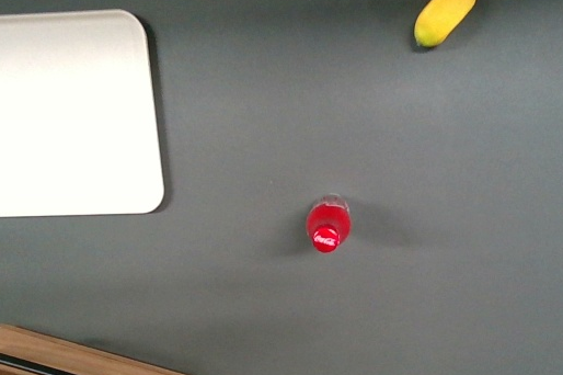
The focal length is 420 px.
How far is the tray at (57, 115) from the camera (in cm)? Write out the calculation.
Physical size ≈ 27.1 cm
Edge pixels: (59, 13), (65, 215)
Size in pixels = √((65 − 59)² + (215 − 13)²) = 202 px
Distance from the camera = focal length × physical size / size in pixels = 420 × 27.1 / 202 = 56.3 cm
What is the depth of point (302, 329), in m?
0.640
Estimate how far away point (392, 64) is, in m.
0.554
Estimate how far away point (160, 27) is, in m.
0.554
